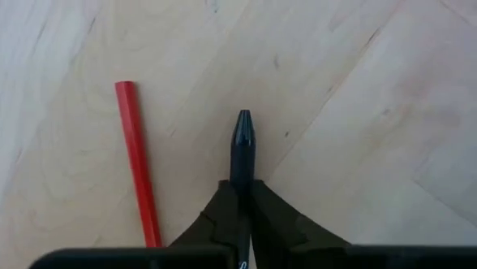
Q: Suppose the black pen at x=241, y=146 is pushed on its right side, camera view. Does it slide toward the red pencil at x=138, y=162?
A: yes
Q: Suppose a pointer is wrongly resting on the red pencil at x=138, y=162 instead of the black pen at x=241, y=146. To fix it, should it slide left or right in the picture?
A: right
